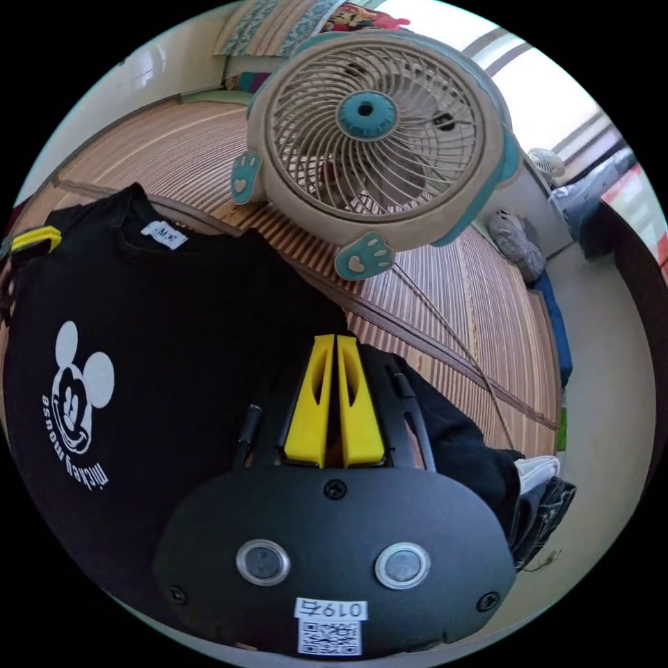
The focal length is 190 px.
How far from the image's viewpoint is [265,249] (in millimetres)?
202

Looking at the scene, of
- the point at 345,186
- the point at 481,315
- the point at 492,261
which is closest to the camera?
the point at 345,186

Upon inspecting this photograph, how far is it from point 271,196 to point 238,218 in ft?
0.174

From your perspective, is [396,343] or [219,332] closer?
[219,332]

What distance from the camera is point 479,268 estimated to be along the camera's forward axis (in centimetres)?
47.9

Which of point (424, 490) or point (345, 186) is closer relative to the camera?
point (424, 490)

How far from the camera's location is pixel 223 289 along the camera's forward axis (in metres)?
0.172

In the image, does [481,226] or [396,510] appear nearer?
[396,510]

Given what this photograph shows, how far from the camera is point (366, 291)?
0.261 meters

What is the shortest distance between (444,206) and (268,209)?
0.763 ft

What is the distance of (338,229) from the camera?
209 mm

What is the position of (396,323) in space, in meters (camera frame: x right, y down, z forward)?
(0.084, -0.022, 0.260)

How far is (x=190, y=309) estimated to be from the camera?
0.153 meters

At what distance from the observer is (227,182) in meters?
0.226

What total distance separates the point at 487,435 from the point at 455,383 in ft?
0.451

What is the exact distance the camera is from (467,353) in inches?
11.89

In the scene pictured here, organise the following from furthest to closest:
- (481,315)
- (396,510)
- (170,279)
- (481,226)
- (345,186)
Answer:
(481,226)
(481,315)
(345,186)
(170,279)
(396,510)

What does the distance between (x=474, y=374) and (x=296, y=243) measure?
0.356m

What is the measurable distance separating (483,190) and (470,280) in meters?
0.341

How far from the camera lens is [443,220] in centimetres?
17.0

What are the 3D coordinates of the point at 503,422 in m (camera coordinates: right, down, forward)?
(0.349, 0.173, 0.295)

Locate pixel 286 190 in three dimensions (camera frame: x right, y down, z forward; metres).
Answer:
(-0.059, -0.176, 0.188)

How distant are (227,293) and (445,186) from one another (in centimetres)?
25.4
